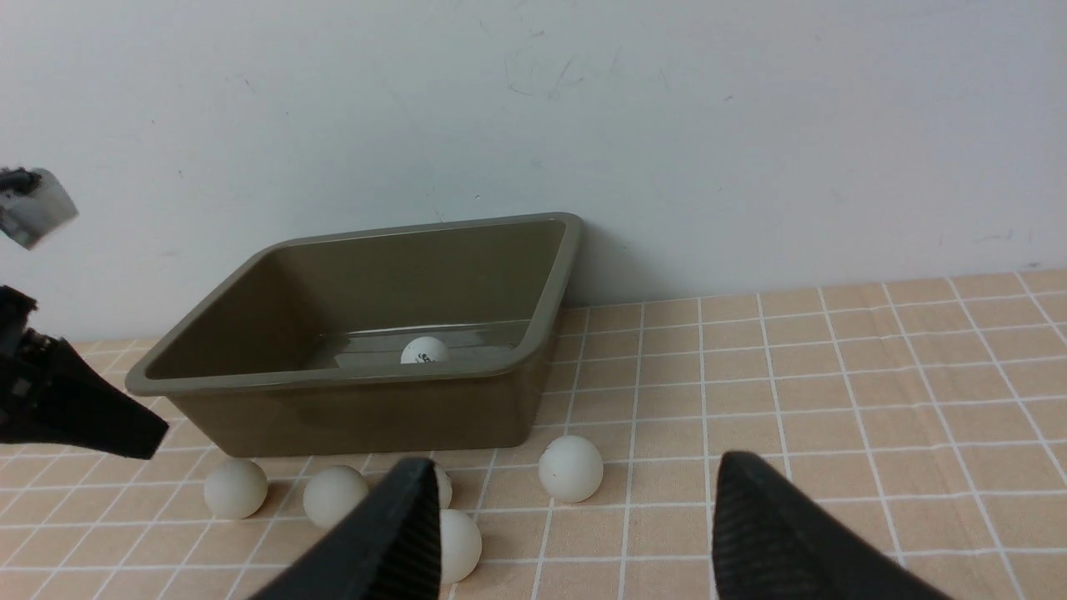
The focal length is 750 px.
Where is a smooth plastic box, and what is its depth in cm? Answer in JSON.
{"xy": [376, 302], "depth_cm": 69.1}
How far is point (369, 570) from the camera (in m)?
0.085
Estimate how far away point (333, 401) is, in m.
0.502
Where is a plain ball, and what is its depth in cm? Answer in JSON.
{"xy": [235, 484], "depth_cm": 50.3}
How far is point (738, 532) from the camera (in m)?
0.103
